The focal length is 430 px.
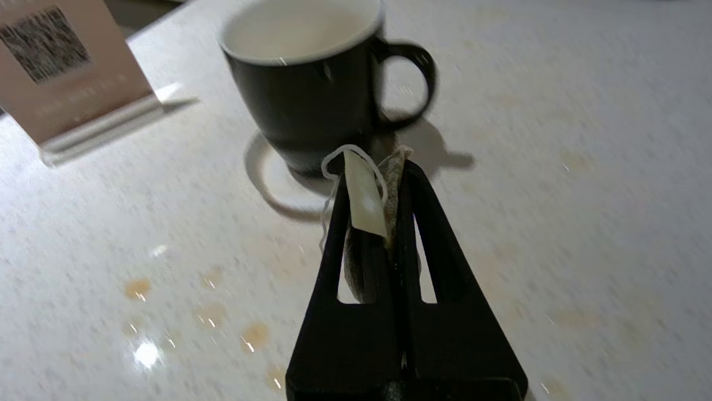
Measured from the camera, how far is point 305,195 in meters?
0.273

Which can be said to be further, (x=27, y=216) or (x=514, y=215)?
(x=27, y=216)

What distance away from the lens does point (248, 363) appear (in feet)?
0.681

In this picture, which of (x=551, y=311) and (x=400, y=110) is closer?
(x=551, y=311)

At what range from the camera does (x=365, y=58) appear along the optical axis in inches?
8.72

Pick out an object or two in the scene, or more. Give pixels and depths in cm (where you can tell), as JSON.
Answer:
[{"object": "cup", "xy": [311, 74], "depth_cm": 21.1}, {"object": "tea bag", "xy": [377, 213]}]

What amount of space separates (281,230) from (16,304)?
159 millimetres

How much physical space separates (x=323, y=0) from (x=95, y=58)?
19.0cm

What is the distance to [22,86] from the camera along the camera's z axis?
306 mm

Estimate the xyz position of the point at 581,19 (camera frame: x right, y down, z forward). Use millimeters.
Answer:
(192, -154, 368)

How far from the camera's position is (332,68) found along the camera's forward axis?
0.695 ft

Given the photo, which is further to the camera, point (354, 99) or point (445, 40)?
point (445, 40)

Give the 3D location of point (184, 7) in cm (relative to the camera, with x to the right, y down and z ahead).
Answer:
(-19.6, -22.0, 48.3)

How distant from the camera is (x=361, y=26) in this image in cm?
23.7

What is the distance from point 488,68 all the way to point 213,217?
0.765 feet

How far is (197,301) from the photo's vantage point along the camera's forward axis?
0.233m

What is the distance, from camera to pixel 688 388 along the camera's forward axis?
0.180m
